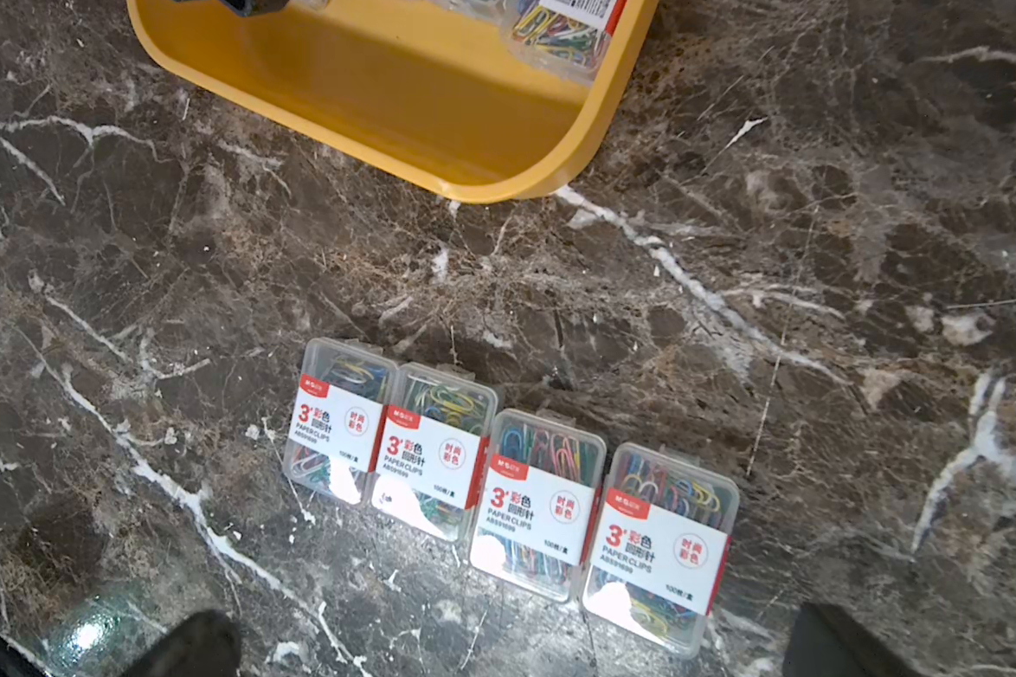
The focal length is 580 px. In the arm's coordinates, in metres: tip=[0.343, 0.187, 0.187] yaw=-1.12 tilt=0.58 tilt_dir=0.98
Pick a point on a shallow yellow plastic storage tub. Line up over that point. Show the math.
Shallow yellow plastic storage tub: pixel (398, 81)
Where the gripper would land: (636, 448)
Error right in the image ~ -0.121 m
Error up in the image ~ 0.164 m
Image right, in the arm's axes = (cos(yaw), sin(yaw)) = (cos(-1.12), sin(-1.12)) = (0.436, -0.900)
Image up, in the arm's axes = (-sin(yaw), cos(yaw)) = (0.900, 0.436)
Move = error right * image right + error up * image up = -0.121 * (0.436, -0.900) + 0.164 * (0.900, 0.436) = (0.095, 0.180) m
Target = tip + move = (0.343, 0.187) + (0.095, 0.180) = (0.438, 0.367) m
Distance to move = sqrt(0.095**2 + 0.180**2) = 0.204 m
Lined up already (within 0.02 m)? 0.204 >= 0.02, so no
